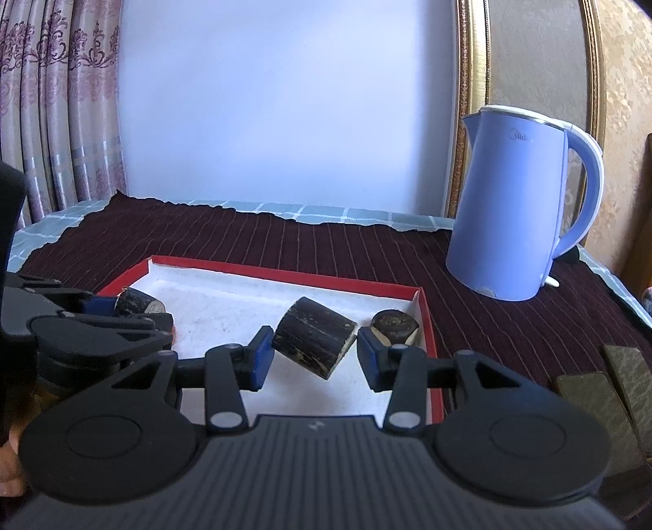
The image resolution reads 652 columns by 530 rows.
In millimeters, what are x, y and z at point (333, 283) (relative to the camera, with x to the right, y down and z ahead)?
(18, 25, 306)

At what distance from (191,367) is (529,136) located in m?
0.372

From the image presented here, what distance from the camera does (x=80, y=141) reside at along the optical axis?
849 millimetres

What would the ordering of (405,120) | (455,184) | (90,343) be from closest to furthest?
(90,343) < (455,184) < (405,120)

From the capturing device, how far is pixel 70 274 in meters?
0.355

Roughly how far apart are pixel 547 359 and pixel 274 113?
0.862 m

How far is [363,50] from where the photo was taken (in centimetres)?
66.5

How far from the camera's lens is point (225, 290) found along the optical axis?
0.331m

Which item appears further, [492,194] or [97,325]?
[492,194]

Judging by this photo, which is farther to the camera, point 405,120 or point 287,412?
point 405,120

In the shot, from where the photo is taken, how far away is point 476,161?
1.095 feet

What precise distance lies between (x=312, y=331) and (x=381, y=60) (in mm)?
790

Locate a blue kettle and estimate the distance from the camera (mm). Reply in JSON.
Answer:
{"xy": [514, 204], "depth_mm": 298}

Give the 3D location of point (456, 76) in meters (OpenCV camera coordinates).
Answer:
(0.323, -0.419, 0.552)

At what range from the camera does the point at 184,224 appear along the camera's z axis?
531 millimetres

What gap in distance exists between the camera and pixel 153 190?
1060 mm

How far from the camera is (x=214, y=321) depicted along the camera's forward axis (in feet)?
0.944

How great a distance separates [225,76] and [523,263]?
0.924 meters
